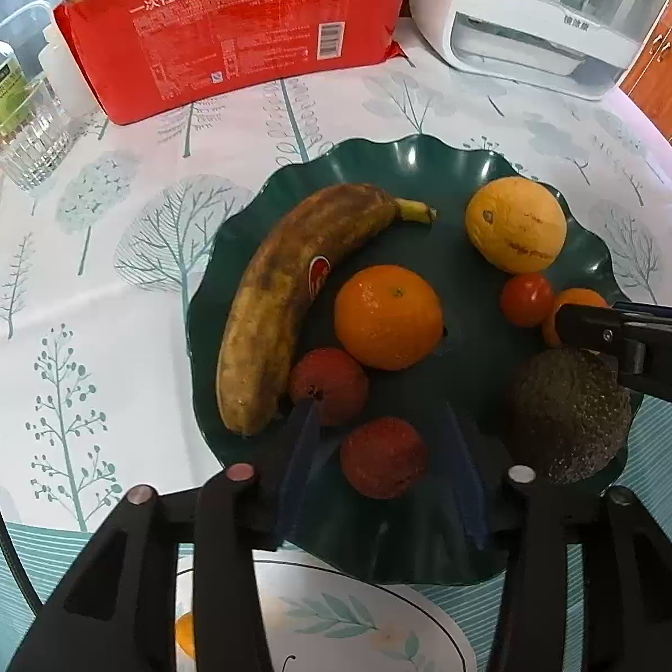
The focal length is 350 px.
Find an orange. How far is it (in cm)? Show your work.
Position in the image: (387, 318)
Edges: (334, 317), (442, 317)
Apparent size = 442 − 334 = 108 px
Physical size ≈ 4.5 cm
Distance from the camera = focal length × physical size / apparent size = 350 × 4.5 / 108 = 14.6 cm
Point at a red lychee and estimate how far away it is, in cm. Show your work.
Position in the image: (328, 383)
Edges: (299, 360), (361, 409)
Apparent size = √((361 − 299)² + (409 − 360)²) = 79 px
Physical size ≈ 3.2 cm
Distance from the camera = focal length × physical size / apparent size = 350 × 3.2 / 79 = 14.2 cm
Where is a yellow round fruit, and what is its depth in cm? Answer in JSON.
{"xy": [514, 225], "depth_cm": 15.4}
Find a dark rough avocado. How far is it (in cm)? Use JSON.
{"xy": [571, 417], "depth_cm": 11.2}
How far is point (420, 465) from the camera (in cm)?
12.8
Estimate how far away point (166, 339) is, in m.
0.16
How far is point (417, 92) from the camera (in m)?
0.26
